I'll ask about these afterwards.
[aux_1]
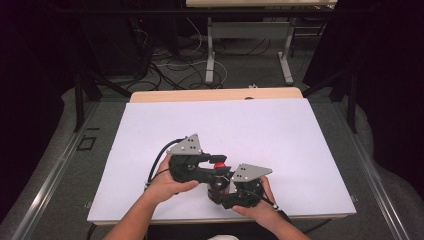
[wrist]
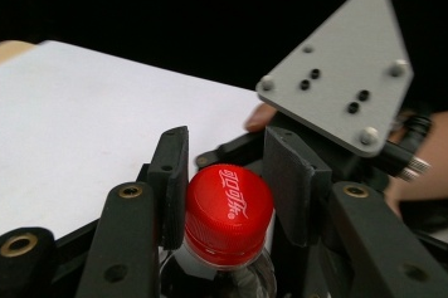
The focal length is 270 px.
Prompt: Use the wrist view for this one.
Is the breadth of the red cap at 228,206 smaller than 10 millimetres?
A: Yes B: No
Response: B

